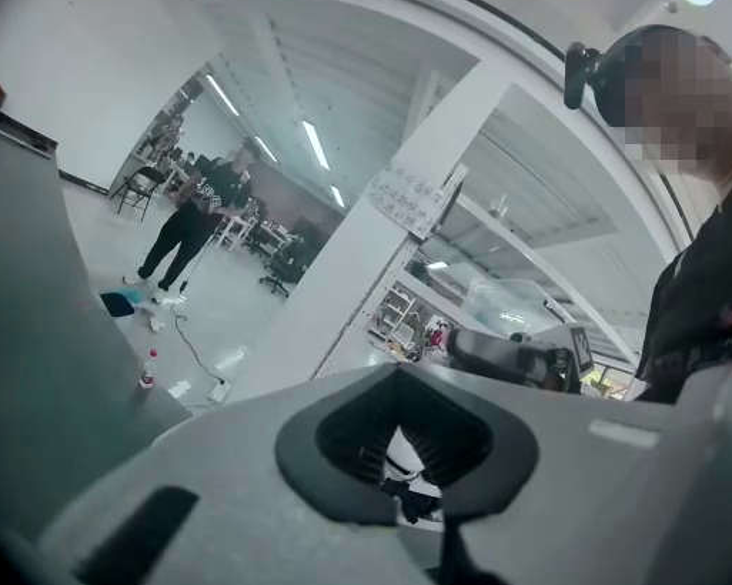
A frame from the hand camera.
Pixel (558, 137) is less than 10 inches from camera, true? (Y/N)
N

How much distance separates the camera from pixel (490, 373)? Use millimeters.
175 millimeters

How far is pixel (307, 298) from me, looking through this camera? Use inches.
29.8 inches

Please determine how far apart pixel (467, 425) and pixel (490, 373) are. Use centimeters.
13.4 centimeters

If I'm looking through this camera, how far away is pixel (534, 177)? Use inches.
55.1 inches

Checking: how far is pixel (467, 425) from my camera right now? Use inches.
2.7 inches

